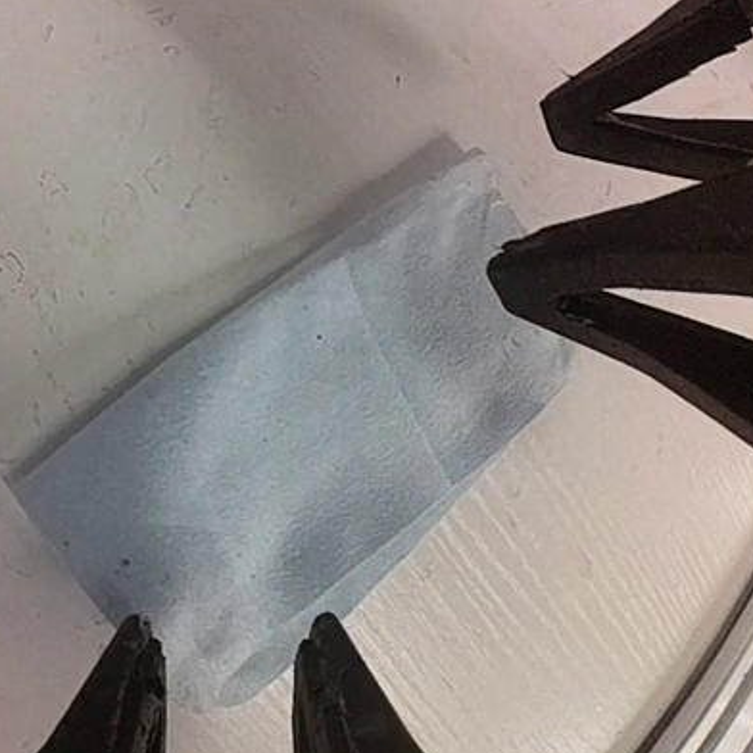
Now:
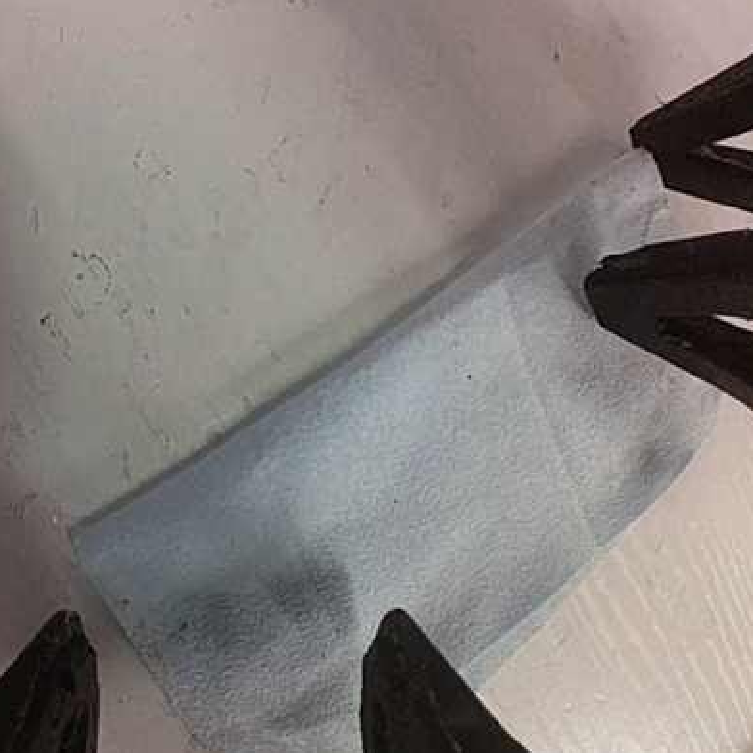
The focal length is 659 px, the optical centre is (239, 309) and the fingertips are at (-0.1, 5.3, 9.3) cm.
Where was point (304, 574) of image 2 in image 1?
[211, 505]
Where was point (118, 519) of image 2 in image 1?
[48, 466]
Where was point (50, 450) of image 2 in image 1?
out of view
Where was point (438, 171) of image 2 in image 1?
[287, 179]
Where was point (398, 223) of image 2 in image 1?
[251, 220]
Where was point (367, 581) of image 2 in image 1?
[253, 508]
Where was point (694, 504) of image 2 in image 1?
[551, 452]
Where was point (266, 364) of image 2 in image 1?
[143, 332]
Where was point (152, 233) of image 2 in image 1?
[54, 235]
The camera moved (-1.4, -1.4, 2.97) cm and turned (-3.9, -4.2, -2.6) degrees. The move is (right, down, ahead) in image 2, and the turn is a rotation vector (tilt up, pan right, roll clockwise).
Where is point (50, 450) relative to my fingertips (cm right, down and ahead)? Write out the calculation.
In image 1: out of view, so can't triangulate
Depth by eye: about 10.0 cm
Right of the camera: about -3.0 cm
Down from the camera: about 2.2 cm
From the fingertips = (right, down, depth) - fingertips = (-3.0, 2.2, 10.0) - (-0.1, 5.3, 9.3) = (-2.9, -3.1, 0.7) cm
Between the fingers? no
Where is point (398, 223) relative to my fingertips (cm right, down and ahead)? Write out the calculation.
In image 1: (251, 220)
Lens distortion: small
Without the rotation = (251, 220) rotated by (3.9, 4.2, 2.6) degrees = (305, 175)
Parallax in x = 305 - 398 = -93 px
Pixels from centre = 305 - 239 = 66 px
Depth = (focal length * move right - pixels from centre * move ahead) / parallax = (659 * (-1.4) - 66 * 2.97) / (-93) = (-922.6 - 196.02) / (-93) = -1118.62 / (-93) = 12.0 cm
Right of the camera = (x - centre x) * depth / focal length = (398 - 239) * 12.0 / 659 = 2.9 cm
Down from the camera = (y - centre y) * depth / focal length = (223 - 309) * 12.0 / 659 = -1.6 cm
From the fingertips = (right, down, depth) - fingertips = (2.9, -1.6, 12.0) - (-0.1, 5.3, 9.3) = (3.0, -6.9, 2.7) cm
Between the fingers? no
